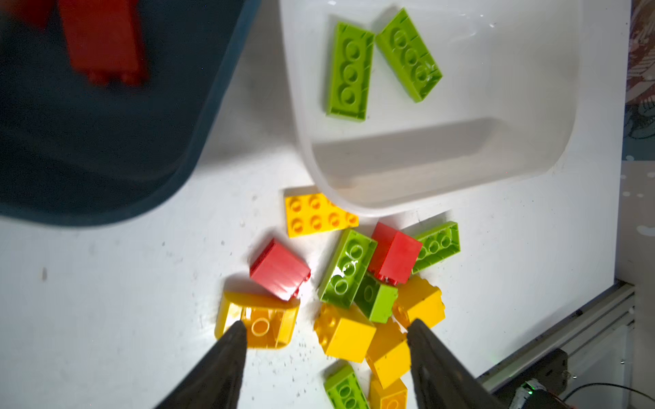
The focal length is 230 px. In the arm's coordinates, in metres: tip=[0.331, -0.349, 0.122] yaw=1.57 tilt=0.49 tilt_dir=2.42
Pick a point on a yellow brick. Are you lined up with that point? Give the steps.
Yellow brick: pixel (315, 215)
Where the gripper would land: (283, 255)
Gap right in the image ~ 0.027 m
Gap up in the image ~ 0.028 m
Image right, in the arm's axes = (cos(yaw), sin(yaw)) = (cos(1.57), sin(1.57)) = (0.001, 1.000)
Image up, in the arm's axes = (-sin(yaw), cos(yaw)) = (-1.000, 0.001)
Move = gap right * image right + gap up * image up = 0.027 * (0.001, 1.000) + 0.028 * (-1.000, 0.001) = (-0.028, 0.027) m
New position = tip + move = (0.331, -0.349) + (-0.028, 0.027) = (0.303, -0.322) m
Length of the move = sqrt((-0.028)**2 + 0.027**2) = 0.039 m
Lined up (within 0.02 m)? 0.039 >= 0.02, so no
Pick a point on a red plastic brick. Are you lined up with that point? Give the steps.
Red plastic brick: pixel (278, 270)
Where the gripper would land: (283, 255)
Gap right in the image ~ -0.005 m
Gap up in the image ~ -0.011 m
Image right, in the arm's axes = (cos(yaw), sin(yaw)) = (cos(1.57), sin(1.57)) = (0.001, 1.000)
Image up, in the arm's axes = (-sin(yaw), cos(yaw)) = (-1.000, 0.001)
Move = gap right * image right + gap up * image up = -0.005 * (0.001, 1.000) + (-0.011) * (-1.000, 0.001) = (0.011, -0.005) m
New position = tip + move = (0.331, -0.349) + (0.011, -0.005) = (0.342, -0.354) m
Length of the move = sqrt(0.011**2 + (-0.005)**2) = 0.012 m
Lined up (within 0.02 m)? 0.012 < 0.02, so yes
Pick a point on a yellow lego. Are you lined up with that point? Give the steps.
Yellow lego: pixel (267, 314)
Where the gripper would land: (283, 255)
Gap right in the image ~ -0.015 m
Gap up in the image ~ -0.042 m
Image right, in the arm's axes = (cos(yaw), sin(yaw)) = (cos(1.57), sin(1.57)) = (0.001, 1.000)
Image up, in the arm's axes = (-sin(yaw), cos(yaw)) = (-1.000, 0.001)
Move = gap right * image right + gap up * image up = -0.015 * (0.001, 1.000) + (-0.042) * (-1.000, 0.001) = (0.042, -0.015) m
New position = tip + move = (0.331, -0.349) + (0.042, -0.015) = (0.373, -0.364) m
Length of the move = sqrt(0.042**2 + (-0.015)**2) = 0.045 m
Lined up (within 0.02 m)? 0.045 >= 0.02, so no
